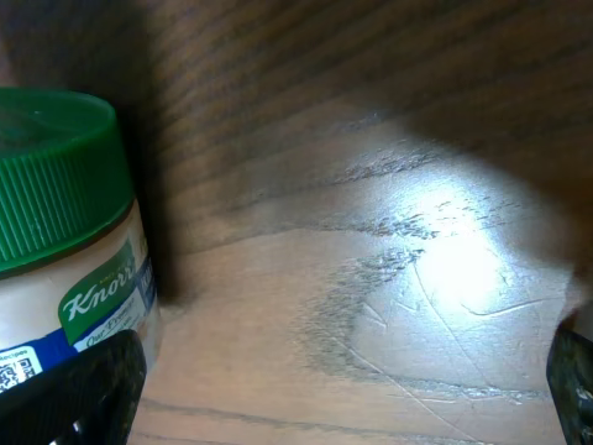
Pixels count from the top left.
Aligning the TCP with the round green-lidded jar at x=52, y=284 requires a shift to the left.
